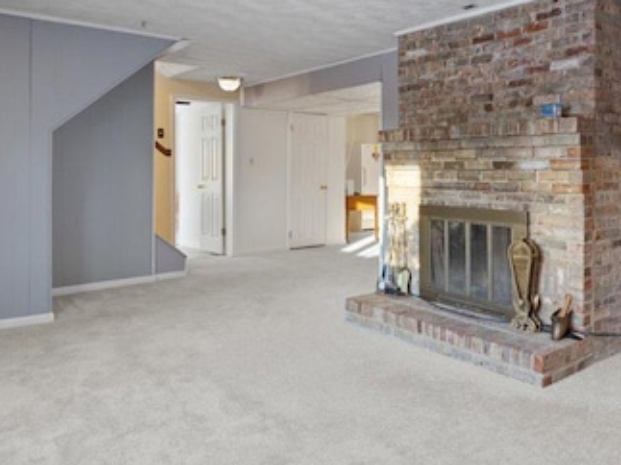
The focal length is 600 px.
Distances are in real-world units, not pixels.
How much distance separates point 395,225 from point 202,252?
13.6ft

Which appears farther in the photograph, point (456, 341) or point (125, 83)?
point (125, 83)

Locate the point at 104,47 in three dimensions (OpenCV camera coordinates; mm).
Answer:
(-1626, -1504, 4960)

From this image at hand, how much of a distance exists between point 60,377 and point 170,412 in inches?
35.5

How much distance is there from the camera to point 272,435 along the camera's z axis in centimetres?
274

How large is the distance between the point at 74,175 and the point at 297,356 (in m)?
3.17

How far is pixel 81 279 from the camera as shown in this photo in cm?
598

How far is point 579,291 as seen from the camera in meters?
3.47

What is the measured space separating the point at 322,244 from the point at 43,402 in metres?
5.70

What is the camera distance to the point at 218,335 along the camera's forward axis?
4331 mm

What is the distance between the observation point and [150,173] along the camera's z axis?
626 cm

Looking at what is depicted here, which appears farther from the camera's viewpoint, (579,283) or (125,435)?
(579,283)

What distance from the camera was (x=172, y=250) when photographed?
6558 mm

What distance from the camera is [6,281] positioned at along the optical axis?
188 inches

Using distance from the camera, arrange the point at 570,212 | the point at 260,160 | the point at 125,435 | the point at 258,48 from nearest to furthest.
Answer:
the point at 125,435 < the point at 570,212 < the point at 258,48 < the point at 260,160

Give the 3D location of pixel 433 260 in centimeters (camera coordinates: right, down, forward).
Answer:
(91, 20, 440)

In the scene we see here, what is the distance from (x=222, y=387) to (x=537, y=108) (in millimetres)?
2513

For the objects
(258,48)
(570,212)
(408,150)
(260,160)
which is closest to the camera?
(570,212)

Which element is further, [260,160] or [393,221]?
[260,160]

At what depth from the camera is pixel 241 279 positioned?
20.6 ft

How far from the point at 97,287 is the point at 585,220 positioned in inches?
176

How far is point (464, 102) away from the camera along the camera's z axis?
14.1ft

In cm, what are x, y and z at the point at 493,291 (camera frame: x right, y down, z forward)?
(122, 38, 394)
